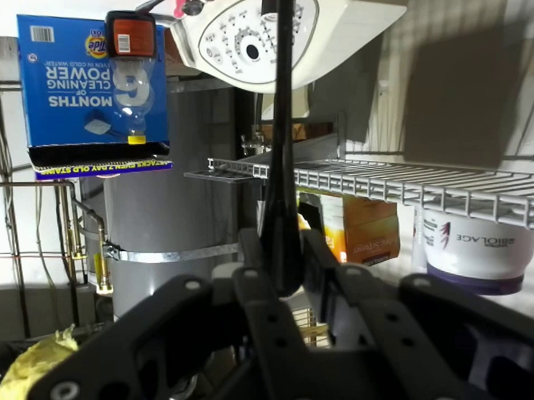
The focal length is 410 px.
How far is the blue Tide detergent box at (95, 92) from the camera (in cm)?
83.4
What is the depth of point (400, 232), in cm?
70.0
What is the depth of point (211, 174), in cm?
89.2
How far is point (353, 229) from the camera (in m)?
0.617
